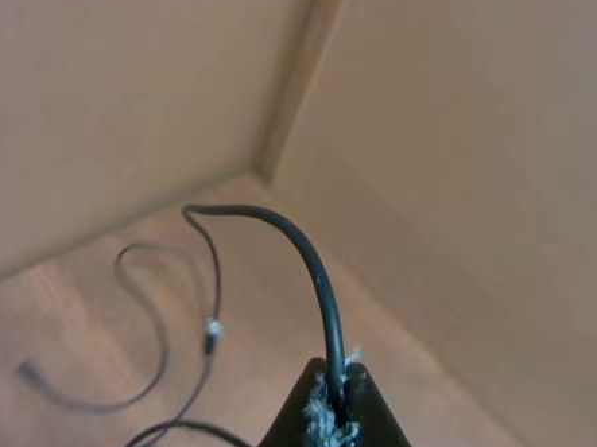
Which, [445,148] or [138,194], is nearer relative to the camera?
[445,148]

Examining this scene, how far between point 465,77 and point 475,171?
0.12 m

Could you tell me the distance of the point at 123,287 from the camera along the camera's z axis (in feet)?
2.17

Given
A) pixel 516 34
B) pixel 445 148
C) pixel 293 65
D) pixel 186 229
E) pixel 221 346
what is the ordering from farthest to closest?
pixel 186 229 > pixel 293 65 > pixel 221 346 > pixel 445 148 > pixel 516 34

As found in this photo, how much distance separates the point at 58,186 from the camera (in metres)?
0.59

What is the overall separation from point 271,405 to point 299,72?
1.642 ft

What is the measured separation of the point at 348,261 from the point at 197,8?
46.4 centimetres

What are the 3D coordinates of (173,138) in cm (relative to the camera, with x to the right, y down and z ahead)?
(-18.6, -12.9, 68.3)

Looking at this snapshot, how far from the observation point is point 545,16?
0.42 meters

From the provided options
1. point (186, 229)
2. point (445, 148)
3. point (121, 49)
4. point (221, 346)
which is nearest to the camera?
point (121, 49)

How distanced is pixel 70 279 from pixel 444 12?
1.992ft

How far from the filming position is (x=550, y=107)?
449 millimetres

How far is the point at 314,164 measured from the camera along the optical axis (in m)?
0.75

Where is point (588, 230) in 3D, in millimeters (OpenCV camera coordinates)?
(335, 8, 472)

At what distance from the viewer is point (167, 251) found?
28.33 inches

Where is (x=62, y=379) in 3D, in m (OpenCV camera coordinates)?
(-0.290, 0.193, 0.568)

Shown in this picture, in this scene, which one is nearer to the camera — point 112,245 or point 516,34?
point 516,34

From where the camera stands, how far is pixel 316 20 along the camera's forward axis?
0.63 m

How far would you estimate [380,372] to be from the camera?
68.2cm

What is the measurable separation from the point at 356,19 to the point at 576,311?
1.568 feet

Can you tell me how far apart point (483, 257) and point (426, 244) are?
0.09 metres

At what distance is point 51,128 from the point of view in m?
0.53

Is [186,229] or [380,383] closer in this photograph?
[380,383]
